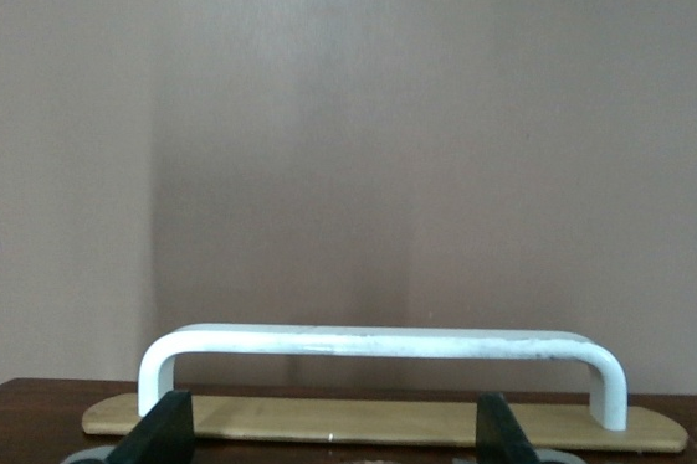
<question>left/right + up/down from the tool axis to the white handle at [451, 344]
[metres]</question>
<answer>0.040 m to the right and 0.025 m up</answer>
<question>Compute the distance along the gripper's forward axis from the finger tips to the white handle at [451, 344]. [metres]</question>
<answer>0.005 m</answer>
